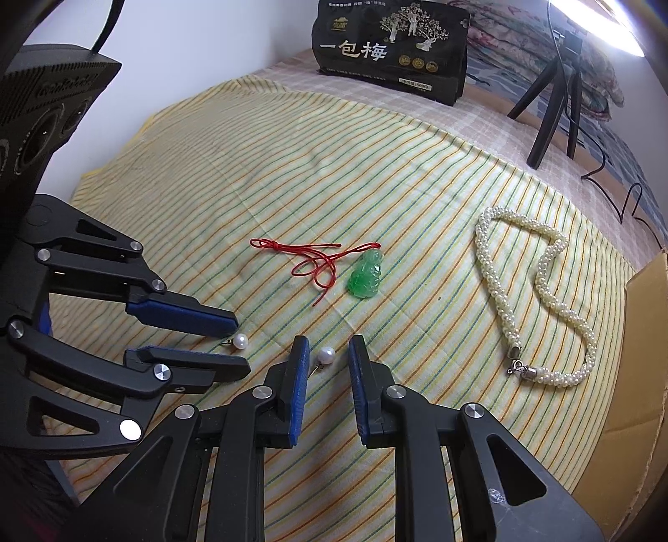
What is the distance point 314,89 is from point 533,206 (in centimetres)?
30.2

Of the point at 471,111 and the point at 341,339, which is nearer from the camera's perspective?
the point at 341,339

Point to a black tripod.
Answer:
(554, 101)

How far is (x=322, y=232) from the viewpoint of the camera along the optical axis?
0.519 ft

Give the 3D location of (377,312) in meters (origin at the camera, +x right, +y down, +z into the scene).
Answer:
(0.025, 0.018, 0.130)

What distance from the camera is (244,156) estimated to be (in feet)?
0.670

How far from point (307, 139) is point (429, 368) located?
0.208 metres

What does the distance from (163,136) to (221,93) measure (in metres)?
0.124

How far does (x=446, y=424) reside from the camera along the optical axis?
64 mm

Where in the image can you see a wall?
(188, 42)

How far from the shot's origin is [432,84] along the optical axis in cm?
25.1

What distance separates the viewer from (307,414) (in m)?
0.108

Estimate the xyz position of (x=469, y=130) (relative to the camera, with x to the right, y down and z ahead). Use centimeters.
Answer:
(15.7, -16.5, 22.2)

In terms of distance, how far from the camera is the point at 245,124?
0.235m

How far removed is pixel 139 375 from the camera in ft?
0.224

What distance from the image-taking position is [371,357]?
0.391 ft

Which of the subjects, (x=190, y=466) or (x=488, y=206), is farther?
(x=488, y=206)

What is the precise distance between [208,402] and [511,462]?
0.135m

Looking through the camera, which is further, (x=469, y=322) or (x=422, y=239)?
(x=422, y=239)
